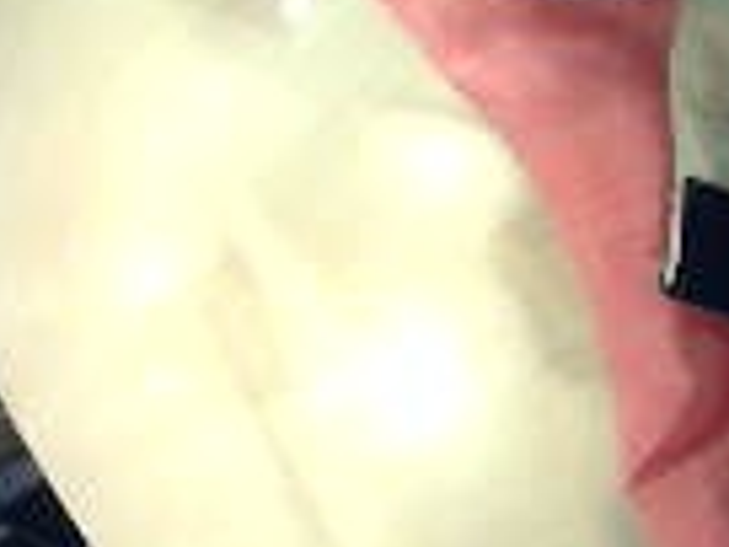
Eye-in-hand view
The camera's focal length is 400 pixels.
Query: which is deeper the surface at x=45, y=158 or the surface at x=313, y=474
Options: the surface at x=313, y=474 | the surface at x=45, y=158
Result: the surface at x=45, y=158
Query: How far back from the surface at x=495, y=179 is the surface at x=34, y=367 along the optical axis?
Options: 14.2 cm | 8.0 cm | 24.9 cm | 43.9 cm
Result: 8.0 cm
Query: What is the depth value of the surface at x=586, y=324?
Options: 84.6 cm | 9.5 cm | 40.8 cm | 19.6 cm
Result: 9.5 cm
Query: Compare the depth of the surface at x=292, y=512 and the surface at x=436, y=238; which is closer to the camera?
Options: the surface at x=436, y=238 | the surface at x=292, y=512
Result: the surface at x=436, y=238
Query: I'd like to know the distance between the surface at x=586, y=324 and the surface at x=45, y=158.
Options: 21.0 cm | 10.2 cm
Result: 21.0 cm
Query: how far the surface at x=292, y=512 from the surface at x=436, y=238
Options: 65.8 cm | 19.6 cm | 35.9 cm | 10.7 cm
Result: 10.7 cm
